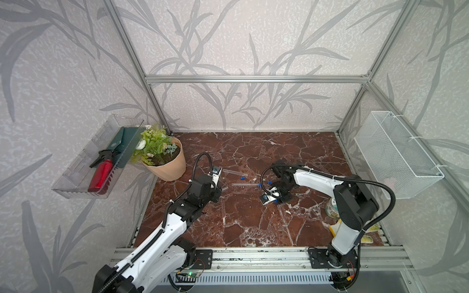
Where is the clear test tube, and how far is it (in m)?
(238, 184), 0.972 m
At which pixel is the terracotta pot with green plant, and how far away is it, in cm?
(163, 155), 95.3 cm
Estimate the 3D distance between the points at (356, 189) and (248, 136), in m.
0.77
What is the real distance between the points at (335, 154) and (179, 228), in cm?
96.4
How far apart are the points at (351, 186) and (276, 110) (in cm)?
71.9
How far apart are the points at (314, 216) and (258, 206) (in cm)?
27.3
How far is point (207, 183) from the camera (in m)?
0.61
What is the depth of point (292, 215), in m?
0.87
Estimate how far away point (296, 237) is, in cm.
80.9
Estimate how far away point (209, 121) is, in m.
1.21
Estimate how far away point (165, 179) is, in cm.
96.1
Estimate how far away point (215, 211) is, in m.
0.88
